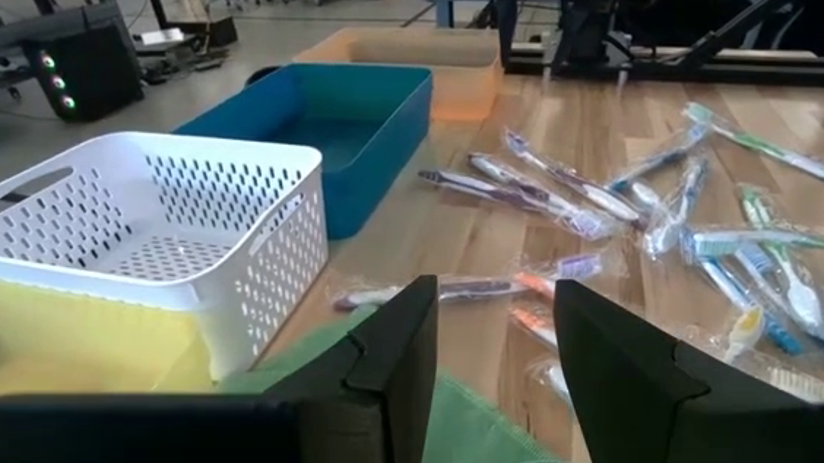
the yellow bin at (69,343) depth along approach from fingertips: 124 mm
the white basket at (177,222) left/right of gripper: left
offset from gripper axis to the yellow bin at (69,343): left 224 mm, down 95 mm
gap fingertips the green cloth at (482,452): 158 mm
forward reach from fingertips to the white basket at (177,222): 274 mm
